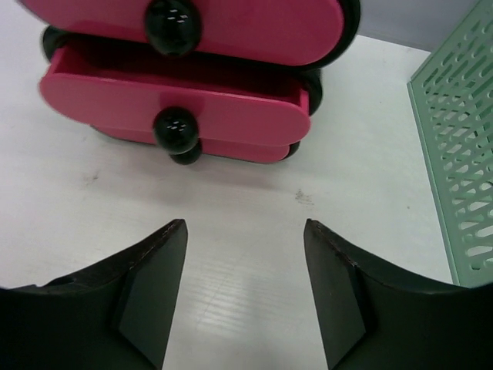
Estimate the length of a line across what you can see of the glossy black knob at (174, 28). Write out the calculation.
Real size: about 2.7 cm
Edge pixels: (145, 28), (201, 28)
Size in the image = 201 - 145 = 56 px
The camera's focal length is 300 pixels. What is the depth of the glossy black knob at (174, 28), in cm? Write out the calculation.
Depth = focal length * real size / size in the image = 300 * 2.7 / 56 = 14.5 cm
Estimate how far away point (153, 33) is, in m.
0.148
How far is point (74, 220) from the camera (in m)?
0.255
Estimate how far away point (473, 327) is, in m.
0.043
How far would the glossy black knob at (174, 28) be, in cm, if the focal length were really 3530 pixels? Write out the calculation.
Depth = focal length * real size / size in the image = 3530 * 2.7 / 56 = 170.2 cm
